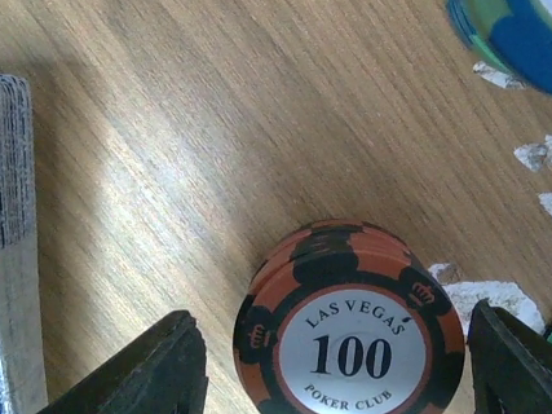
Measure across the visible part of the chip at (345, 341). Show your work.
Actual size ≈ 3.9 cm
Endpoints: (261, 413), (427, 273)
Size in the image = √((427 - 261)² + (413 - 273)²) = 217 px
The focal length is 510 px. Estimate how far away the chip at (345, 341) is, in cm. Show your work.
Depth = focal length × actual size / size in the image = 510 × 3.9 / 217 = 9.2 cm
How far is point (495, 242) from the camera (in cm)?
10.9
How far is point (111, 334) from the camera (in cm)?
11.3
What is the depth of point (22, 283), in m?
0.094
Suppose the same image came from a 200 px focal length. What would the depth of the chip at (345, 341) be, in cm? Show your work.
Depth = focal length × actual size / size in the image = 200 × 3.9 / 217 = 3.6 cm
